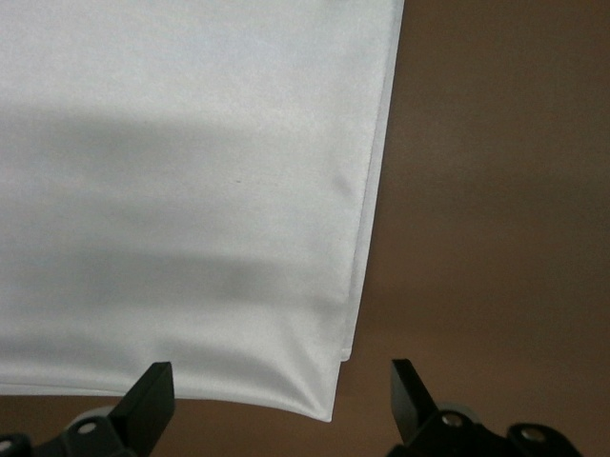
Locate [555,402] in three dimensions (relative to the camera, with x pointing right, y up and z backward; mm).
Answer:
(201, -140, -296)

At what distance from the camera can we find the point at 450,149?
245 mm

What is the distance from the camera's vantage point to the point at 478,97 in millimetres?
239

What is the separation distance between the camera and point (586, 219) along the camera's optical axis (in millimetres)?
265

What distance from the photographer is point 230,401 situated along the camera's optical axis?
0.845 feet

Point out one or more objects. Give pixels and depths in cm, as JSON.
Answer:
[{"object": "white cloth", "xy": [192, 190], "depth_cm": 23.1}]

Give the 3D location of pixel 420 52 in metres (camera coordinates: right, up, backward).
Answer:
(0.071, 0.111, -0.230)

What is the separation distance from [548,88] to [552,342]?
0.620 feet

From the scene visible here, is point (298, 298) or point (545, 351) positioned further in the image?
point (545, 351)

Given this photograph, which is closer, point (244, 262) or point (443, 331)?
point (244, 262)

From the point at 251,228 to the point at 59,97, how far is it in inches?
5.30

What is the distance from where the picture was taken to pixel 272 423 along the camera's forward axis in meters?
0.27

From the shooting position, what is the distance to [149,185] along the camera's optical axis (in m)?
0.23

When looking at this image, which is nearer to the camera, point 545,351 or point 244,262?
point 244,262

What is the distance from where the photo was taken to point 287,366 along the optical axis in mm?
254

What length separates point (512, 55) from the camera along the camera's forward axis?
9.29 inches

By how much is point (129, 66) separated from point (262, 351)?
0.647ft

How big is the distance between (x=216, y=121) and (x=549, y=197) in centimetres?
23.3
